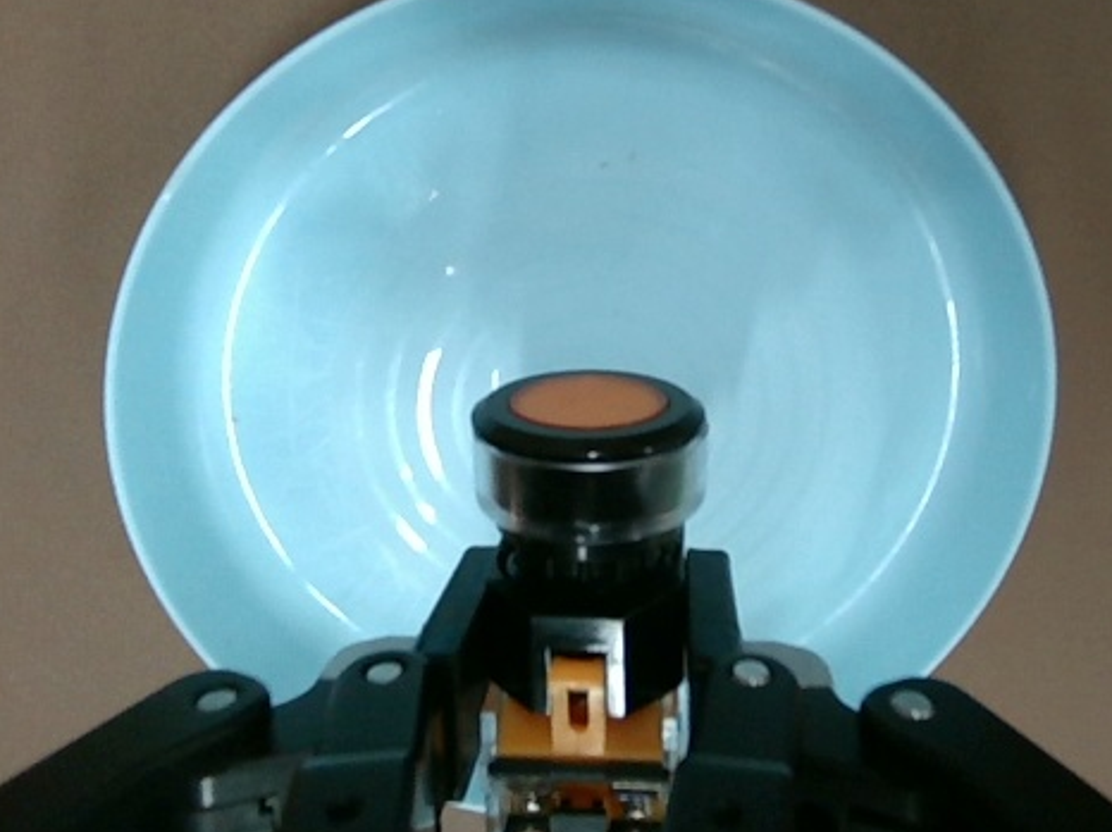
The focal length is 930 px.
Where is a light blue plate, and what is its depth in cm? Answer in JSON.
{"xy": [542, 165], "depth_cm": 17.8}
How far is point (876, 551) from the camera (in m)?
0.211
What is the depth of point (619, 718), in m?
0.130
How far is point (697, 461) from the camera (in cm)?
13.4
